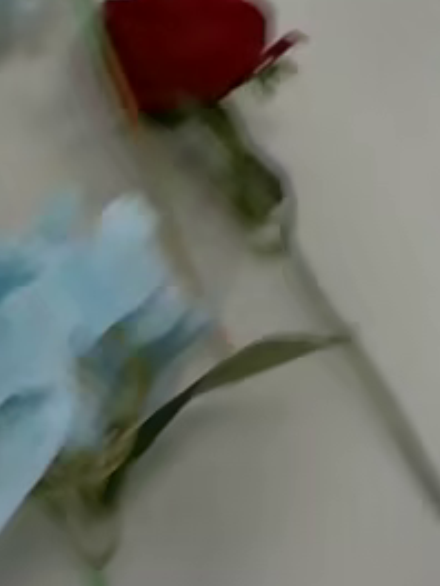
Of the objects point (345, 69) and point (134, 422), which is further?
point (345, 69)

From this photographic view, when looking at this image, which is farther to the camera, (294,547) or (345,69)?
(345,69)

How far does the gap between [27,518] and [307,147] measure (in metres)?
0.253

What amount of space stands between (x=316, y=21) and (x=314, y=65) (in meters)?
0.032

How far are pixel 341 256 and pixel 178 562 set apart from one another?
0.615 feet

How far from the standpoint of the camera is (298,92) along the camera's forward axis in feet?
1.593

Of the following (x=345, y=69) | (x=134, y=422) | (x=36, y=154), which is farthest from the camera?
(x=345, y=69)

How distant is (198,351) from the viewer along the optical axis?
396mm

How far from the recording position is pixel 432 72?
0.577 meters

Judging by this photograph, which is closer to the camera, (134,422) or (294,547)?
(134,422)

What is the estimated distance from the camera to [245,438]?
402 mm

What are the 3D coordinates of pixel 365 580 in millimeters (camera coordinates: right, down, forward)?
(66, 132, 429)

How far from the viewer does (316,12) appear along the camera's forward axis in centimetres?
51.4

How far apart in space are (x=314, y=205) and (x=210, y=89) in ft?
0.372

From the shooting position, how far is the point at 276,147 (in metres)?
0.462

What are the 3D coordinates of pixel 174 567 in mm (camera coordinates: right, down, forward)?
(-19, 110, 362)

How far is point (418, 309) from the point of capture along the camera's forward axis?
0.506 metres

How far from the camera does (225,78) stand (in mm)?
377

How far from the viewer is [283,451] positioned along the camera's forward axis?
0.415 meters

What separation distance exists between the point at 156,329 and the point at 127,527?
0.286ft

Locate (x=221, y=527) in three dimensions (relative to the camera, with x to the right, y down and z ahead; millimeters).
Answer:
(-1, 99, 383)

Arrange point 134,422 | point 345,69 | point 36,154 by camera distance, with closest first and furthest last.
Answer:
1. point 134,422
2. point 36,154
3. point 345,69

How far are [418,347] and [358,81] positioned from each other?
0.521ft
